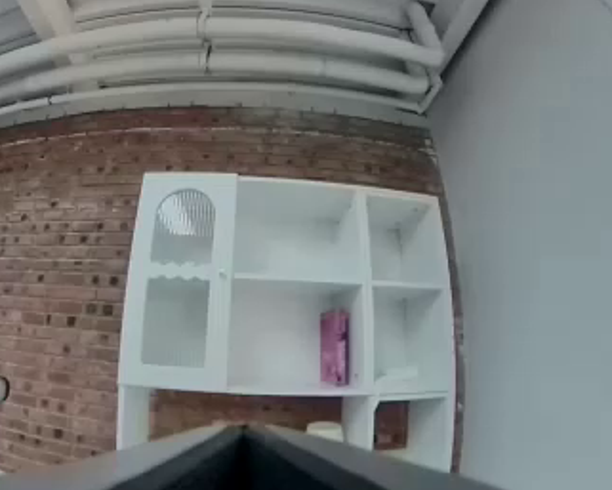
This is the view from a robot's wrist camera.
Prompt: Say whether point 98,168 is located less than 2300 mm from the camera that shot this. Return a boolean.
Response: True

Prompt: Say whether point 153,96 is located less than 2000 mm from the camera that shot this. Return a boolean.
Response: True

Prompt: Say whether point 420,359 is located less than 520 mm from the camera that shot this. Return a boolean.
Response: False

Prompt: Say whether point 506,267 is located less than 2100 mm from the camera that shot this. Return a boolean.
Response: True

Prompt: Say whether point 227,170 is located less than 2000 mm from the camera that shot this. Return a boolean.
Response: True

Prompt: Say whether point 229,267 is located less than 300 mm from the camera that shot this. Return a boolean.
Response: False

